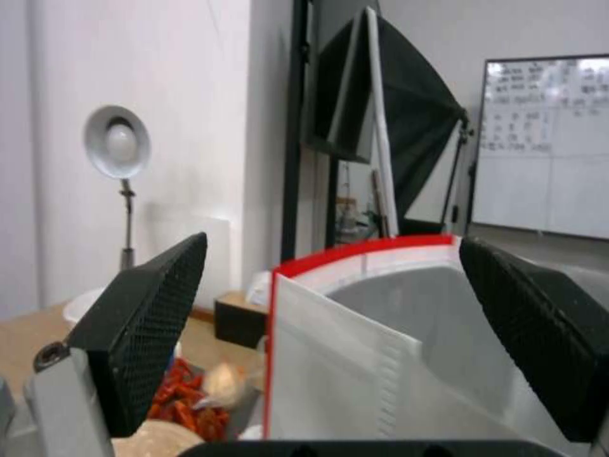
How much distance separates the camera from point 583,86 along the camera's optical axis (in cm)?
200.4

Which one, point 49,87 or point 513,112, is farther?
point 513,112

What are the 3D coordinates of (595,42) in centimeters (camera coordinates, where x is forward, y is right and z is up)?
(208.8, 198.5, 96.8)

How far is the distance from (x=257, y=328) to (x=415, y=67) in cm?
98.3

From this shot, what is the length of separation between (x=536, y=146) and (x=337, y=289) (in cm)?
245.4

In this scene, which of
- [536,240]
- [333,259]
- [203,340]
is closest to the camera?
[333,259]

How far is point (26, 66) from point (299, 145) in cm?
100.4

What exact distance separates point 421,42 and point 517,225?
1291 millimetres

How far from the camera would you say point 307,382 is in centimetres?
18.3

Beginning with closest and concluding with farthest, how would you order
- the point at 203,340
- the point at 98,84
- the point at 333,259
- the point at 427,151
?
the point at 333,259, the point at 203,340, the point at 98,84, the point at 427,151

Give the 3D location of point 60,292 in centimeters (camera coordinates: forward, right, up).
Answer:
(115.8, -93.1, -17.7)

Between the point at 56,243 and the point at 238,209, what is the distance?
2.623 ft

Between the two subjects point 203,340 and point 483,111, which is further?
point 483,111

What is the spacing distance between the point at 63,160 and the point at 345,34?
1085 mm

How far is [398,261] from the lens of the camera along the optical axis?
13.11 inches

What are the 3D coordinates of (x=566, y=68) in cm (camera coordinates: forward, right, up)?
(202.3, 173.8, 81.0)

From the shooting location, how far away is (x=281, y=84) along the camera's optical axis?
0.995m

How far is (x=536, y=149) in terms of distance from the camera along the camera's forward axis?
2.111 metres

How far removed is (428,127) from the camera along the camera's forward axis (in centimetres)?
124.3

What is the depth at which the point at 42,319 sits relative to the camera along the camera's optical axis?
80.9 cm

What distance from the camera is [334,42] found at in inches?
43.38

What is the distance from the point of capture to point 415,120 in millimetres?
1225
